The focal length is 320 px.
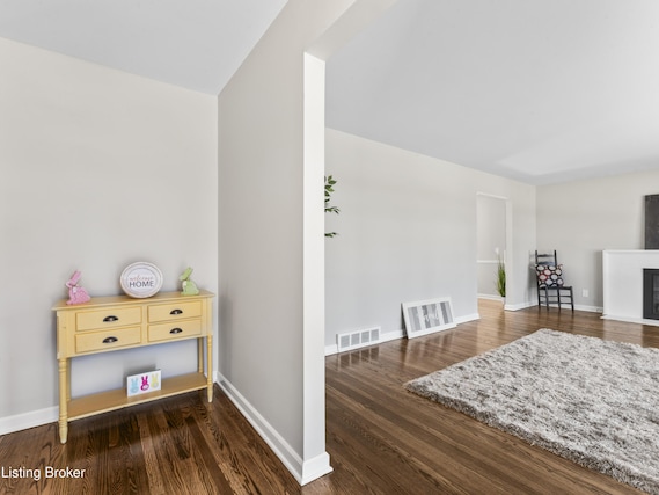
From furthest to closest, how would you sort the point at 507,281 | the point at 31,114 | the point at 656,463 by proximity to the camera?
the point at 507,281 → the point at 31,114 → the point at 656,463

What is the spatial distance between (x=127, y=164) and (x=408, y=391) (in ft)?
9.19

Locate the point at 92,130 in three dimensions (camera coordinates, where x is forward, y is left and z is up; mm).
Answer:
(2259, 1698, 836)

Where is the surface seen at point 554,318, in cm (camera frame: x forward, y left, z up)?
(525, -366, -115)

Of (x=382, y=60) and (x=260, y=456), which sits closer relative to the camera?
(x=260, y=456)

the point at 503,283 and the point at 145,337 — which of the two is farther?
the point at 503,283

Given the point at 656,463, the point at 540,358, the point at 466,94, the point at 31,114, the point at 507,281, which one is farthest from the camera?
the point at 507,281

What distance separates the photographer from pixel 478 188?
5.28 meters

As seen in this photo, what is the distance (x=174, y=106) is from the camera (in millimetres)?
2577

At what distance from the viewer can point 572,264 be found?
610cm

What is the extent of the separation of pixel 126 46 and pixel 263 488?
108 inches

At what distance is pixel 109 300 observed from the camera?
2.12m

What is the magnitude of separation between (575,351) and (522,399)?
168 centimetres

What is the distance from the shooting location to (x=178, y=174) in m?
2.60

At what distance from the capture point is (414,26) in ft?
6.14

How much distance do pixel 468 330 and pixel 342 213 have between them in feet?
8.28

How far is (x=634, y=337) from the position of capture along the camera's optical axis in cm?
415

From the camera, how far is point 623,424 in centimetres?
206

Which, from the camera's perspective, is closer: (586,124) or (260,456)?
(260,456)

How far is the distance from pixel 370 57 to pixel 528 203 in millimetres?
5590

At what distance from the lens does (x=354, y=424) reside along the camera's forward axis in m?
2.08

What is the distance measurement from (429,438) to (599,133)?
149 inches

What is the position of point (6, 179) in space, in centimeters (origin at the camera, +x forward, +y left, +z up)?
(199, 204, 43)
